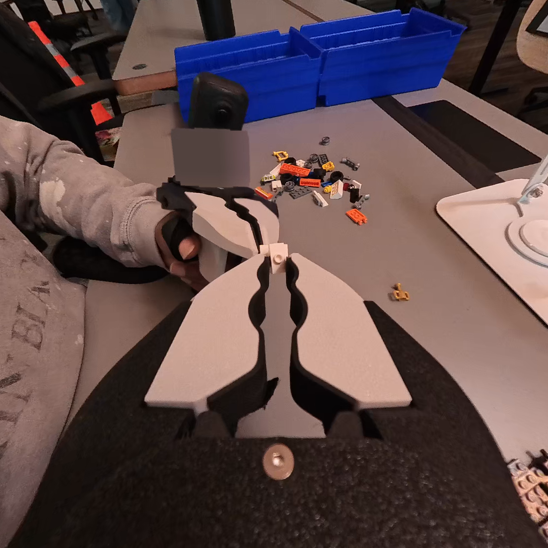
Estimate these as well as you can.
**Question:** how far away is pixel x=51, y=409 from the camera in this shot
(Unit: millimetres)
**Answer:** Approximately 227 mm.

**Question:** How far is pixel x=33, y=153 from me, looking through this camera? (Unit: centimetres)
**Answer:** Approximately 32.2 cm.

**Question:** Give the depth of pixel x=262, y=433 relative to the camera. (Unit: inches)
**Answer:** Approximately 9.0 in.

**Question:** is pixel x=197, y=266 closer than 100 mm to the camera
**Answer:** No.

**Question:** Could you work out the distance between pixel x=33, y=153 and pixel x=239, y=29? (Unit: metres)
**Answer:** Approximately 0.829 m.

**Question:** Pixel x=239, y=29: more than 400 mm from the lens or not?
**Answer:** Yes.

